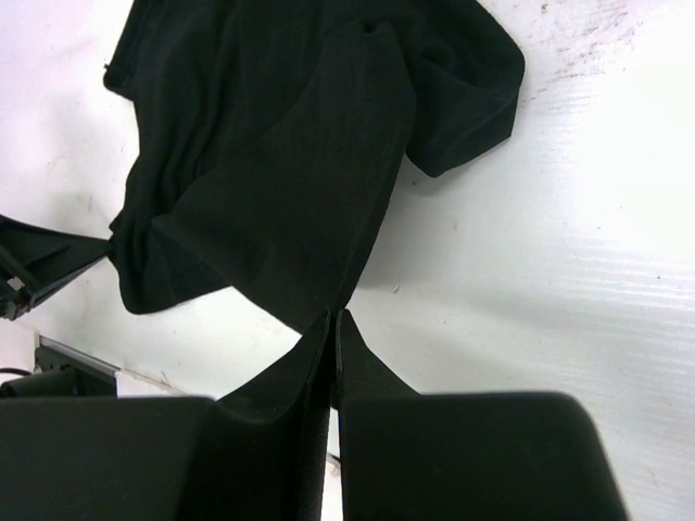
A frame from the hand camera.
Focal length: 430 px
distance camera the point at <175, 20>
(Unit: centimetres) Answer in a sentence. The point at <175, 20> is at a depth of 31.5 centimetres.
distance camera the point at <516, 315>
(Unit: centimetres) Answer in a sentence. The point at <516, 315> is at a depth of 20.8 centimetres.
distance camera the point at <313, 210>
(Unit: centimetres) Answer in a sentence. The point at <313, 210> is at a depth of 25.8 centimetres.
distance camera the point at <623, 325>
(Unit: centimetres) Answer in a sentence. The point at <623, 325> is at a depth of 18.3 centimetres.
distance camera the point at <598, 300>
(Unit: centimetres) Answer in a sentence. The point at <598, 300> is at a depth of 18.8 centimetres.
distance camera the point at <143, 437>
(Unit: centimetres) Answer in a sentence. The point at <143, 437> is at a depth of 3.2 centimetres.
